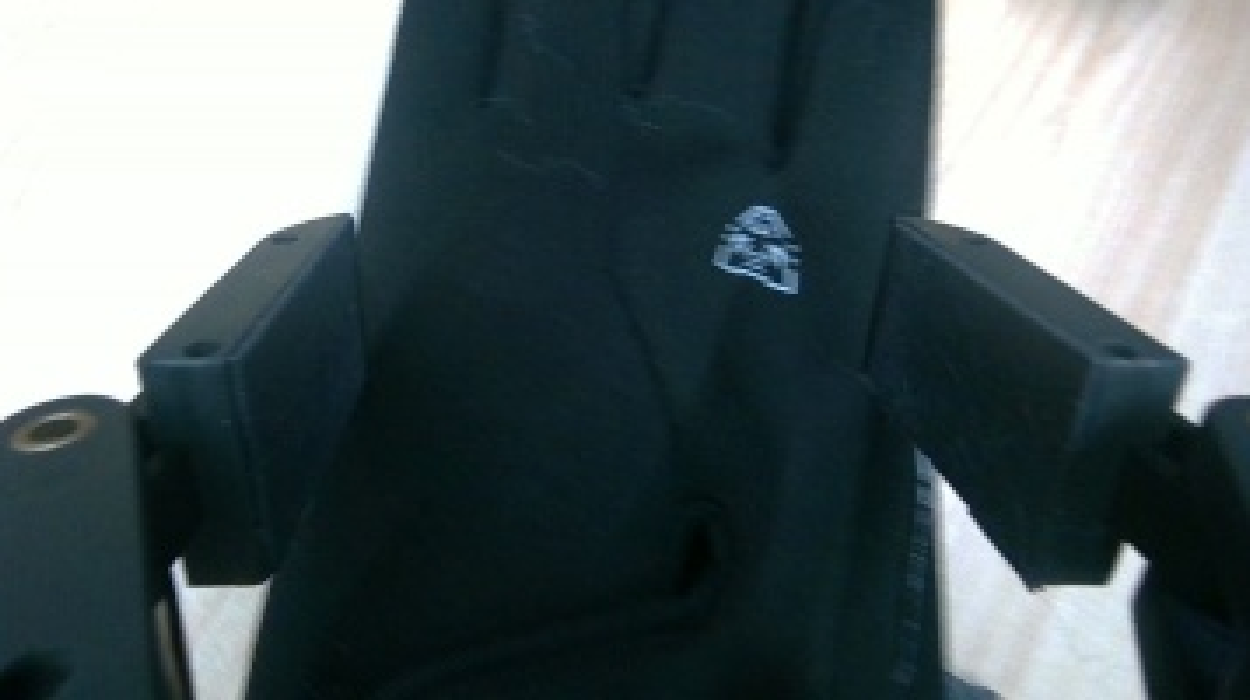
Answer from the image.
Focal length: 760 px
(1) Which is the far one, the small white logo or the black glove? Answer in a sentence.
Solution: The small white logo is further away.
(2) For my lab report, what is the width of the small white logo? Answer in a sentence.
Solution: I'd say 15mm.
